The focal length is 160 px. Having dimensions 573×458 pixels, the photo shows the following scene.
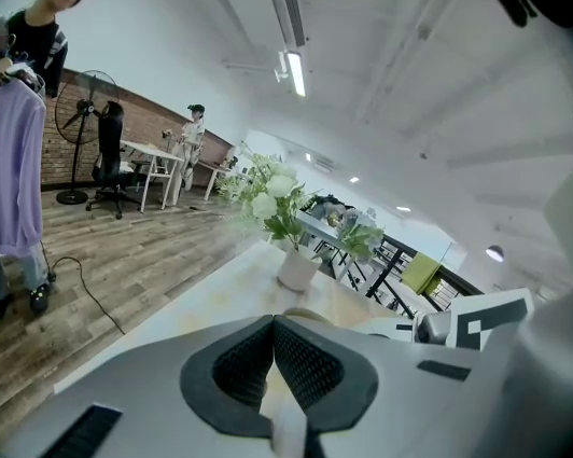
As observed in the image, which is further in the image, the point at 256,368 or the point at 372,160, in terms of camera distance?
the point at 372,160

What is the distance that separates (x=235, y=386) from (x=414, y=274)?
1452 millimetres

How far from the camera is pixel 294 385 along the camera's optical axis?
70mm

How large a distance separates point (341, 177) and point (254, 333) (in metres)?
4.477

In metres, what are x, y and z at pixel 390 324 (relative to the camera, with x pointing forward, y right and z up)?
(0.131, 0.103, -0.091)

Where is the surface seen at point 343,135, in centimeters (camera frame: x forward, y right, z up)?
(351.8, 135.6, 220.8)

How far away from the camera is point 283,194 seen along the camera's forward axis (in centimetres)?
23.2

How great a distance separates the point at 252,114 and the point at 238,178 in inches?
184.60

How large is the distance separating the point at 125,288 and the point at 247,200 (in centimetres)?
113.6

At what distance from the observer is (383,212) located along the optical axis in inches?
156.11

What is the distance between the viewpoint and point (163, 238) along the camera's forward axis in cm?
136.7

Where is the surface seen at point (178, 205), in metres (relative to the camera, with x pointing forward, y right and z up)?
(2.245, -1.703, 0.398)

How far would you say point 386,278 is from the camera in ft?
4.816

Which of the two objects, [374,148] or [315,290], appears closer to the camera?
[315,290]

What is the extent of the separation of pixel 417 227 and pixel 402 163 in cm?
169.9

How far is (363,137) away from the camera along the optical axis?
3.408 metres

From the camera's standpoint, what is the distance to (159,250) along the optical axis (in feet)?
3.939

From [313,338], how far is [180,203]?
9.702 feet

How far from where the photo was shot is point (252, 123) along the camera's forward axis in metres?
3.938

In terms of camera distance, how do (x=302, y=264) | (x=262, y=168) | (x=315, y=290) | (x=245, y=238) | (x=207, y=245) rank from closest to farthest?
1. (x=262, y=168)
2. (x=302, y=264)
3. (x=315, y=290)
4. (x=207, y=245)
5. (x=245, y=238)

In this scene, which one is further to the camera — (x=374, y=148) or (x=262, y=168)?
(x=374, y=148)

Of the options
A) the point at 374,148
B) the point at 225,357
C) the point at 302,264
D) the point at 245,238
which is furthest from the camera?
the point at 374,148

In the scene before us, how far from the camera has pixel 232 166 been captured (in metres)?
4.181
